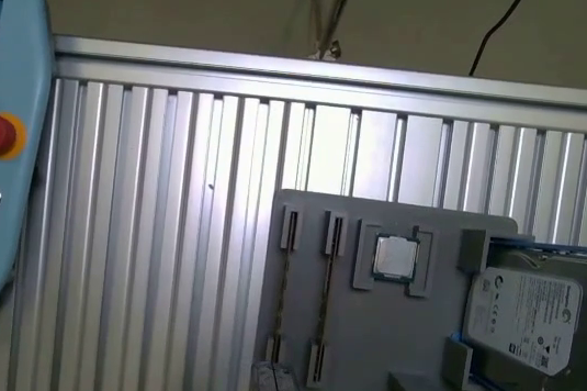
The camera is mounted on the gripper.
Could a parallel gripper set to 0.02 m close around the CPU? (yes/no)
No

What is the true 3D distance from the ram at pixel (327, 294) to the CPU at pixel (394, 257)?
Approx. 0.063 m

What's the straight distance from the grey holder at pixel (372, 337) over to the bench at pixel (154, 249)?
Approx. 0.202 m

